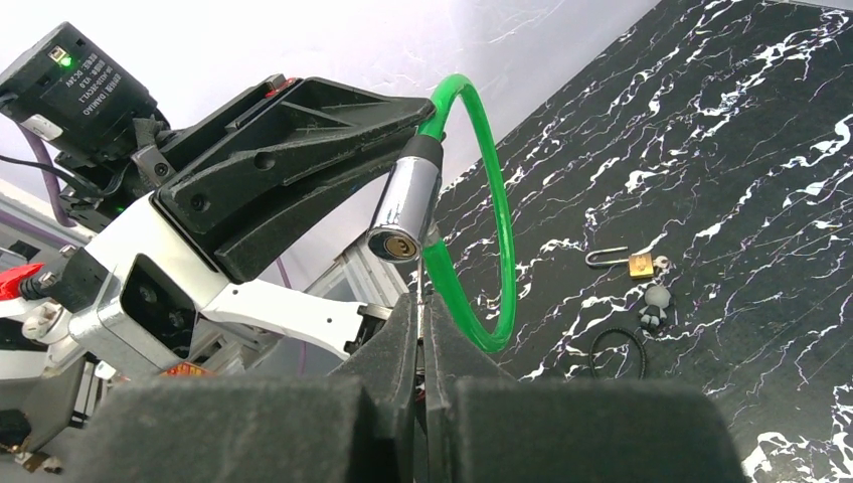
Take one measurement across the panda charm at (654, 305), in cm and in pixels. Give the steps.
Physical size ≈ 5.1 cm
Opposite edges: (648, 330), (660, 286)
Size in the image = √((660 - 648)² + (330 - 286)²) = 46 px
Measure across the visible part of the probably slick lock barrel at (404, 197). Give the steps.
Physical size ≈ 2.0 cm
Opposite edges: (384, 191), (435, 207)
Size in the image = √((435 - 384)² + (207 - 191)²) = 53 px
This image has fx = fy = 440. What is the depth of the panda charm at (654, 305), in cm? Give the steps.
Distance from the camera = focal length · physical size / size in the image = 440 · 5.1 / 46 = 48.8 cm
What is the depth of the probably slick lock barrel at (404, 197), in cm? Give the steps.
Distance from the camera = focal length · physical size / size in the image = 440 · 2.0 / 53 = 16.6 cm
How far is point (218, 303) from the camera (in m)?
0.52
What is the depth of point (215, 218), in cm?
19.2
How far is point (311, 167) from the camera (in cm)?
20.1
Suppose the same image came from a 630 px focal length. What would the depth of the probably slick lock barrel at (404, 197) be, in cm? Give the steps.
Distance from the camera = focal length · physical size / size in the image = 630 · 2.0 / 53 = 23.8 cm
